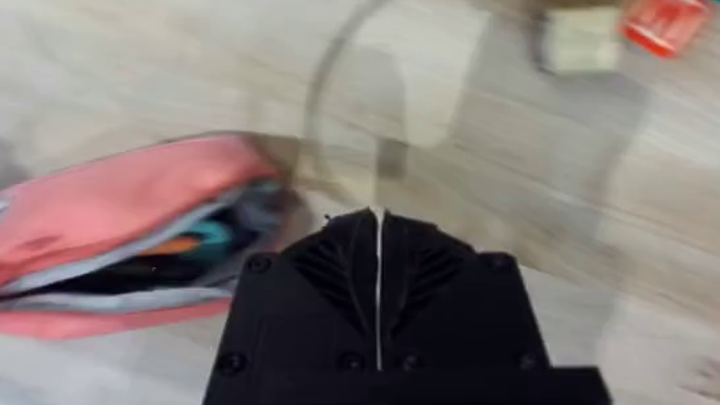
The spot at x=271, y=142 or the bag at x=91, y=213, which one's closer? bag at x=91, y=213
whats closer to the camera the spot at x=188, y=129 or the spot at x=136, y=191 spot at x=136, y=191
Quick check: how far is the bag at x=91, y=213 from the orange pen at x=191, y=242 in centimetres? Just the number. 5
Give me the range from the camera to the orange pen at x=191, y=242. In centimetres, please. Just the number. 26
